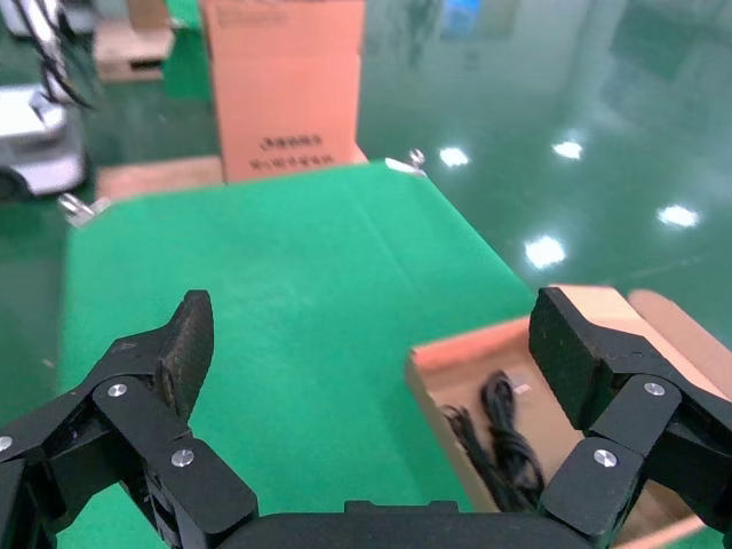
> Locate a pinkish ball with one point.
Pinkish ball not found.
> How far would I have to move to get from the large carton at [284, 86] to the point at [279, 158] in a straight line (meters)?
0.230
